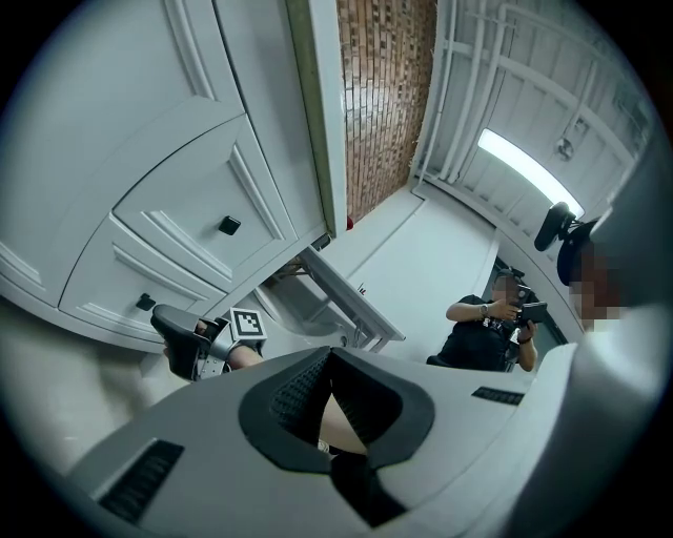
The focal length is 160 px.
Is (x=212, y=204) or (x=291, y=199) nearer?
(x=212, y=204)

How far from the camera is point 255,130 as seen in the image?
17.3 centimetres

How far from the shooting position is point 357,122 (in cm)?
71.1

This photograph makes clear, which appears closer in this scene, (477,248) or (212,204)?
(212,204)

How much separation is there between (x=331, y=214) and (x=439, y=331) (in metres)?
1.28

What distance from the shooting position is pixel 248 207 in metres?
0.26

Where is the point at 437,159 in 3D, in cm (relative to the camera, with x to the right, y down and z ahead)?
(120.2, -127.0, 150.4)

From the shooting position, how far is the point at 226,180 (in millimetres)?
200

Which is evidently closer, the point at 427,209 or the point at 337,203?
the point at 337,203

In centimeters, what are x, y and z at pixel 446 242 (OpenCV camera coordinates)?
(111.7, -23.8, 143.6)

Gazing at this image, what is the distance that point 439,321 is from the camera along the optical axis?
1135 millimetres

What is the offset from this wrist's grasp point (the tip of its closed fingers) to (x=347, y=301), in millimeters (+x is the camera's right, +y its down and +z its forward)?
(33, 87, 505)

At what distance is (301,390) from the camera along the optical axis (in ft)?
0.22

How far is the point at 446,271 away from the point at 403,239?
1.682 feet

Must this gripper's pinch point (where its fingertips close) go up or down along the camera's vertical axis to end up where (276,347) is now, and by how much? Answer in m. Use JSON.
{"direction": "down", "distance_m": 0.245}

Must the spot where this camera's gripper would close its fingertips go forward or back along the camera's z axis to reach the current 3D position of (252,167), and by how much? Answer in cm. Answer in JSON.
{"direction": "forward", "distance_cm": 10.2}

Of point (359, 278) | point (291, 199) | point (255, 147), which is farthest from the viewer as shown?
point (359, 278)

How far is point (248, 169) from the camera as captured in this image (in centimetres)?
21.0

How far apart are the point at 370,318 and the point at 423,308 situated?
865 mm

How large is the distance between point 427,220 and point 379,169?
31.67 inches

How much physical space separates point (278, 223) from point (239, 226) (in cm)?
8.8

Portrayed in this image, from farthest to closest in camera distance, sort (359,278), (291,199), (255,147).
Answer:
(359,278)
(291,199)
(255,147)

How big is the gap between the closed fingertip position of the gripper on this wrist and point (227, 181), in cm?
27.3

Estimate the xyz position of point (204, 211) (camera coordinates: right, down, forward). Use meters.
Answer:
(-0.218, -0.088, 0.210)

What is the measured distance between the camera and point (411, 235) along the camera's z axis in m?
1.47

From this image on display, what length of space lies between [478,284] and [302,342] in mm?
1655

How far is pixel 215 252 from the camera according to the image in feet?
0.89
